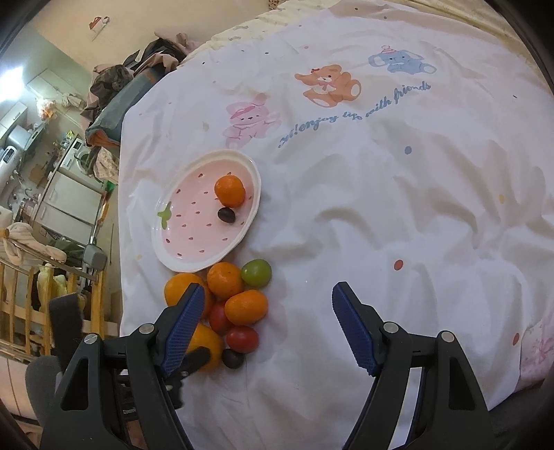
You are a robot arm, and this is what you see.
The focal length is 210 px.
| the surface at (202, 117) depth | 41.8 centimeters. |
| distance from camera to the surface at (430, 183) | 17.1 centimeters. |
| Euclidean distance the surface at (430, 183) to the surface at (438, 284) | 10.4 centimeters. |
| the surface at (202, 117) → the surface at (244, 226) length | 32.3 centimeters. |
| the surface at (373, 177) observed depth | 20.7 centimeters. |
